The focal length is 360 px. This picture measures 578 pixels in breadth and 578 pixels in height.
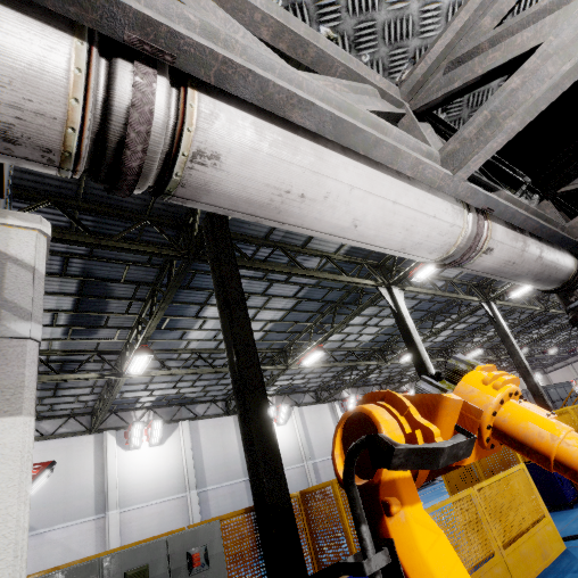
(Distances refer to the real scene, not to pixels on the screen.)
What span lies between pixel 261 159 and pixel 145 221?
8650 millimetres

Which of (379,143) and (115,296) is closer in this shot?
(379,143)

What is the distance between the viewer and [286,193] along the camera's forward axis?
1.53m

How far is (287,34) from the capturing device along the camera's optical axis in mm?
1753

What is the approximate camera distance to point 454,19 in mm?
2018

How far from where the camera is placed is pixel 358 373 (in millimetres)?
27760

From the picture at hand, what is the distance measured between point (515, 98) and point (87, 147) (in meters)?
1.86

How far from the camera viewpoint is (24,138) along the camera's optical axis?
111cm

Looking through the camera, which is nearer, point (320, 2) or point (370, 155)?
point (370, 155)

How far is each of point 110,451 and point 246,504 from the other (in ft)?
26.8

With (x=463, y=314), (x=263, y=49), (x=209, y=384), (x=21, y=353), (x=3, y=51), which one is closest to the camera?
(x=3, y=51)

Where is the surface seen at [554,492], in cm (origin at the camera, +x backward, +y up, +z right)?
(-860, -526, 688)

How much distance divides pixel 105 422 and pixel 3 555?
20001 mm

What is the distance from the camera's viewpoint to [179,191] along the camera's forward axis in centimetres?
140

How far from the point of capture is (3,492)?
2716mm

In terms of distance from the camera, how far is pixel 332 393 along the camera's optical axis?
87.4 feet

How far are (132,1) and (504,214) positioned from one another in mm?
2286

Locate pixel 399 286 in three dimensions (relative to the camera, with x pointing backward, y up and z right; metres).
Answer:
(-13.96, 0.09, 4.38)

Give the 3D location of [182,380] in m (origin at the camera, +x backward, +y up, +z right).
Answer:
(-19.49, -4.87, -5.53)

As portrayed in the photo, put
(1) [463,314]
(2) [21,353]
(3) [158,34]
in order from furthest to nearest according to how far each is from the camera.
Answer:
(1) [463,314] → (2) [21,353] → (3) [158,34]

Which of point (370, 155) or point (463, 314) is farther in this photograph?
point (463, 314)

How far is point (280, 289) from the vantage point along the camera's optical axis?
46.0 ft

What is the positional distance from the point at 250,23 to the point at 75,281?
10.9 meters
